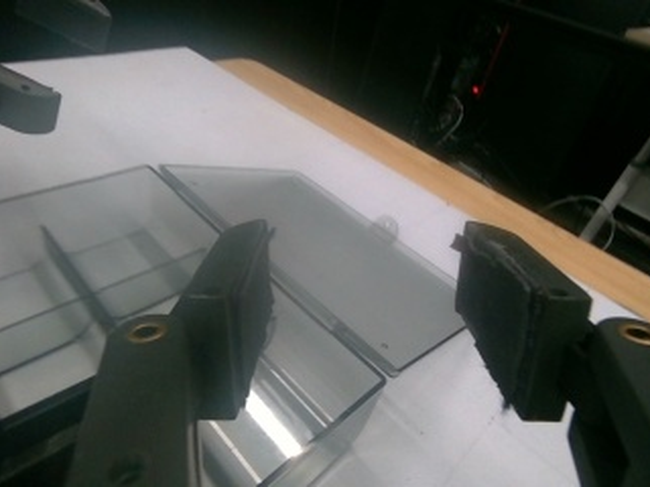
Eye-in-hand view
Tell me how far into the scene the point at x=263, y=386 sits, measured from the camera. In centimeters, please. 20.4 centimeters
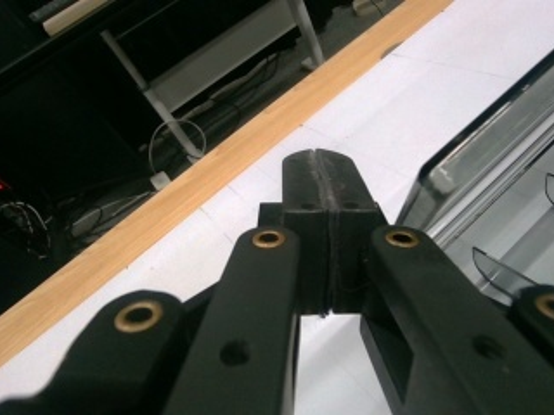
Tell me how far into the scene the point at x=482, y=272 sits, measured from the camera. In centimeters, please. 18.4 centimeters
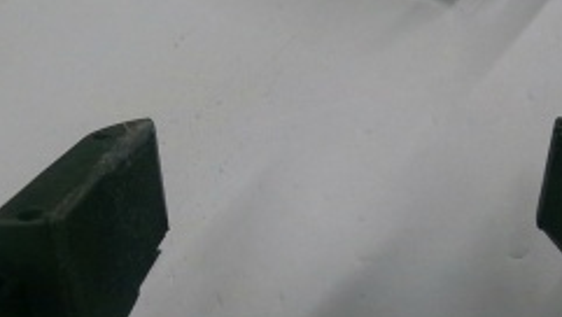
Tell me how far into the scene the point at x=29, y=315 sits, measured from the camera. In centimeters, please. 7.3 centimeters
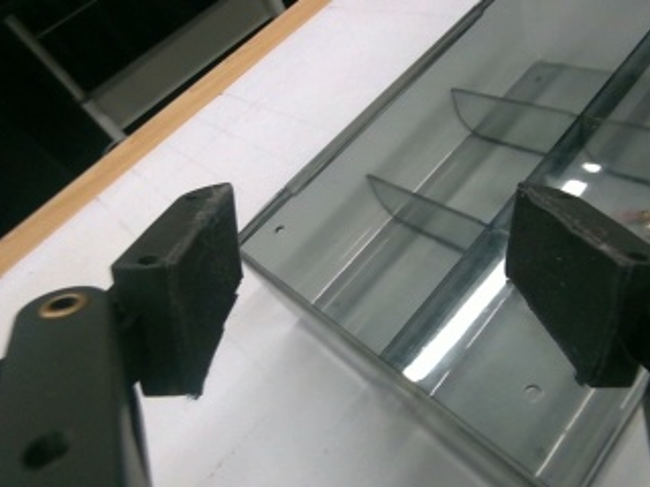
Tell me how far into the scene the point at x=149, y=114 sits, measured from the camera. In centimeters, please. 154.2 centimeters
